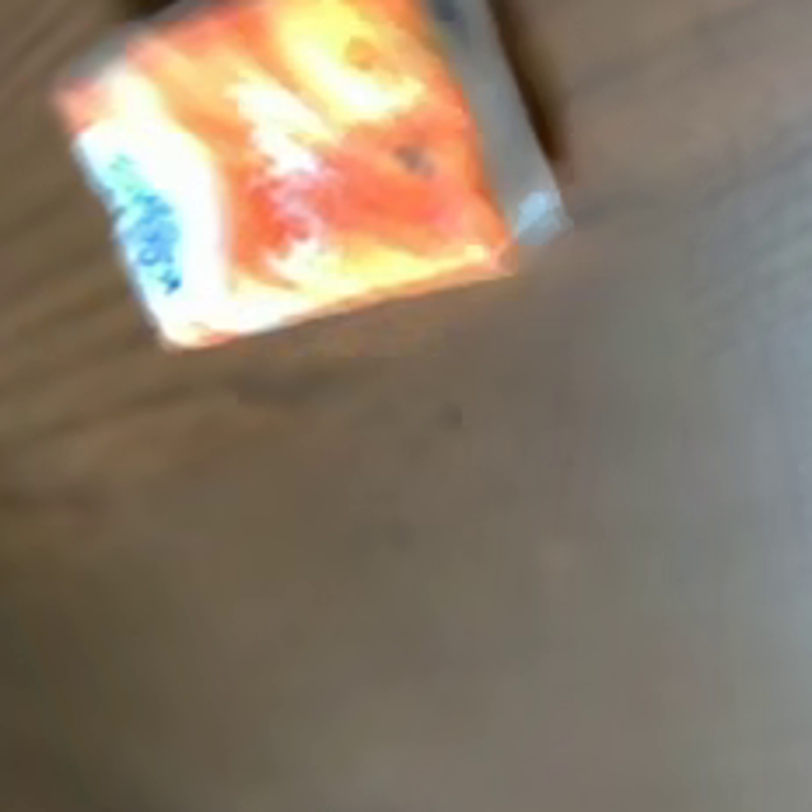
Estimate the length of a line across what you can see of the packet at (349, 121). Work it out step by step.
Real size ≈ 7.1 cm
Endpoints: (105, 211), (509, 64)
Size in pixels = √((509 − 105)² + (211 − 64)²) = 430 px
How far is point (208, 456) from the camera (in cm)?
26.1
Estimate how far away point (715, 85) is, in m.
0.169
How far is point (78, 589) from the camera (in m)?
0.313
